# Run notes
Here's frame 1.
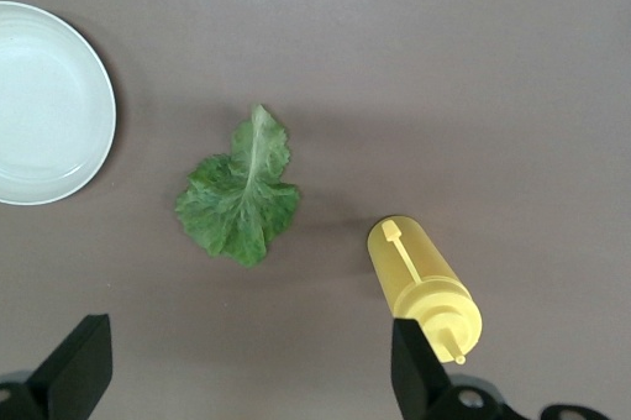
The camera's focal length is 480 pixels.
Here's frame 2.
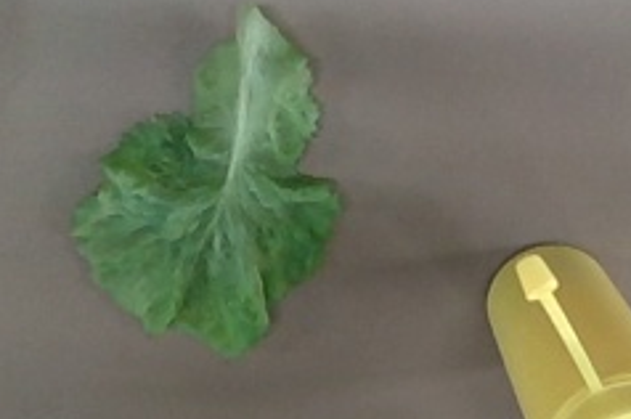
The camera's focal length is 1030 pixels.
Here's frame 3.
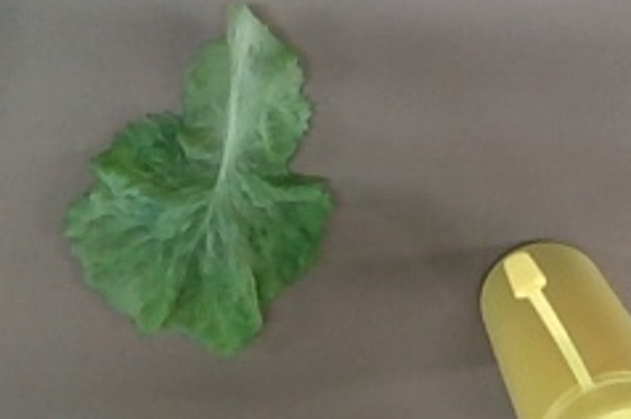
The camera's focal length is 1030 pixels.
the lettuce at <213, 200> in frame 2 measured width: 5.5 in
